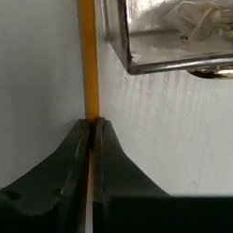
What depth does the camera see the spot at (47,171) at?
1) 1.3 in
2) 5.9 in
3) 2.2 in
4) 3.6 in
4

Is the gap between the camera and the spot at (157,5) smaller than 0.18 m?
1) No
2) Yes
2

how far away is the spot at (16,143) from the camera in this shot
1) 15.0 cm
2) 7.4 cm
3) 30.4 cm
1

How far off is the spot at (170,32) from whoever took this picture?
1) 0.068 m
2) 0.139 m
2

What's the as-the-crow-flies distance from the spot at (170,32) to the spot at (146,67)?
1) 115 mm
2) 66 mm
2

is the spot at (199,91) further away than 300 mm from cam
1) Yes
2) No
2

